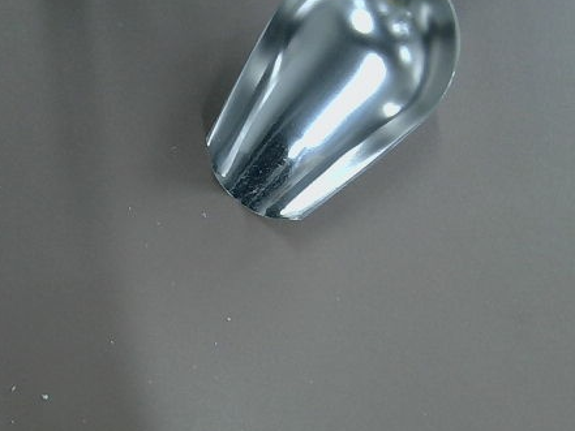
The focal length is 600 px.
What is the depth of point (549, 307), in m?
0.359
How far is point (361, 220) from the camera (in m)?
0.358
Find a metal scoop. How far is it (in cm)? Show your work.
Pixel: (337, 83)
Opposite edges: (271, 16), (420, 124)
Apparent size = √((420 - 271)² + (124 - 16)²) = 184 px
Real size ≈ 10.0 cm
Distance from the camera = focal length × real size / apparent size = 600 × 10.0 / 184 = 32.6 cm
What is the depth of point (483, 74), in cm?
35.4
